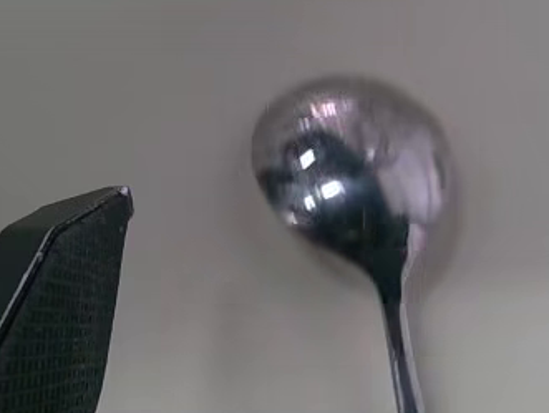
> How far is the surface at (322, 63) from where the picture was taken? I need it in inches.
Around 6.0 inches.
> please estimate depth for the surface at (42, 233)
I need it in inches.
Around 3.0 inches.
> In three-dimensional space, how far apart are the surface at (35, 352) and the surface at (380, 135)? I need it in inches.
Around 3.7 inches.
> Who is nearer to the camera, the surface at (380, 135) or the surface at (35, 352)?
The surface at (35, 352).
